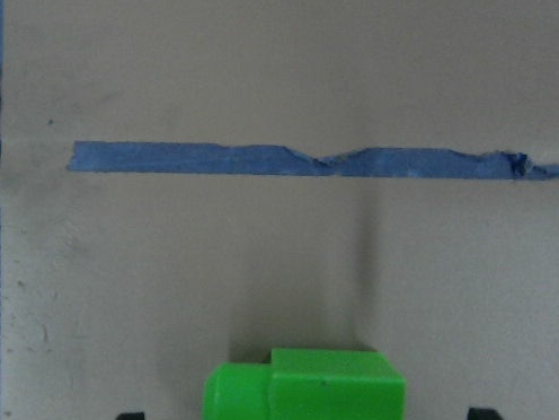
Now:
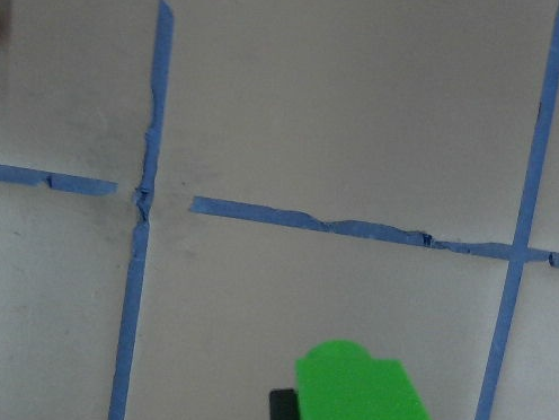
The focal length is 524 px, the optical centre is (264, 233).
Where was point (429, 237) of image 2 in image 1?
[522, 159]
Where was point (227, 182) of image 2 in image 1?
[130, 108]
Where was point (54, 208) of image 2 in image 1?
out of view
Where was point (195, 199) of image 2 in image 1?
[77, 147]
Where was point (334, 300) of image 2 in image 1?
[359, 304]
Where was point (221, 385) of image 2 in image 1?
out of view
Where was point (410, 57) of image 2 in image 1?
out of view
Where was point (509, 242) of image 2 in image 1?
out of view
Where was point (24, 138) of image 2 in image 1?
out of view
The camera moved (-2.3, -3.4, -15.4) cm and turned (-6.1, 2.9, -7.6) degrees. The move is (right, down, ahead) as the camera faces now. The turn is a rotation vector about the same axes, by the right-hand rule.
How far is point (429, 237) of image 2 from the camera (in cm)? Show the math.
Same point in image 1: (522, 159)
Lens distortion: small
Without the rotation = (522, 159) rotated by (6.1, -2.9, 7.6) degrees = (505, 137)
Shift in y = 137 - 237 = -100 px
Pixels from centre = 137 - 233 = -96 px
Depth = (focal length × move down - pixels from centre × move ahead) / shift = (524 × (-3.4) - (-96) × (-15.4)) / (-100) = (-1781.6 - 1478.4) / (-100) = -3260 / (-100) = 32.6 cm
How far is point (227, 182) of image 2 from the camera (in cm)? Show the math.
Same point in image 1: (130, 108)
Lens distortion: small
Without the rotation = (130, 108) rotated by (6.1, -2.9, 7.6) degrees = (119, 26)
Shift in y = 26 - 182 = -156 px
Pixels from centre = 26 - 233 = -207 px
Depth = (focal length × move down - pixels from centre × move ahead) / shift = (524 × (-3.4) - (-207) × (-15.4)) / (-156) = (-1781.6 - 3187.8) / (-156) = -4969.4 / (-156) = 31.9 cm
